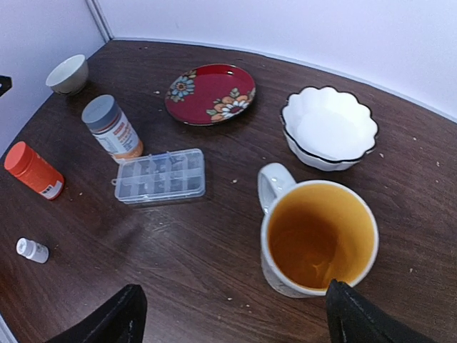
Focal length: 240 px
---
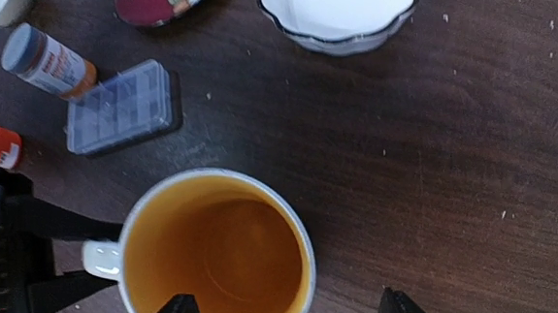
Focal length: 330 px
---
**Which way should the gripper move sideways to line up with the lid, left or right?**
Left

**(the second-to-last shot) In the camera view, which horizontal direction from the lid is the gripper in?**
Right

